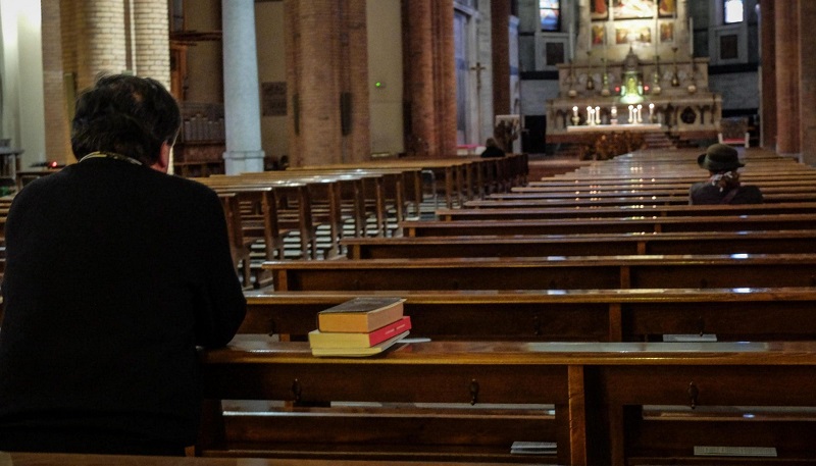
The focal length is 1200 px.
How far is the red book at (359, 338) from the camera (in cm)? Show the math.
Edges: (309, 344), (411, 328)
Physical size ≈ 24.5 cm
Apparent size = √((411 - 309)² + (344 - 328)²) = 103 px
Distance = focal length × physical size / apparent size = 1200 × 24.5 / 103 = 285.4 cm
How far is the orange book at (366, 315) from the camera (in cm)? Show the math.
Edges: (317, 315), (404, 315)
Physical size ≈ 20.5 cm
Apparent size = 404 - 317 = 87 px
Distance = focal length × physical size / apparent size = 1200 × 20.5 / 87 = 282.8 cm
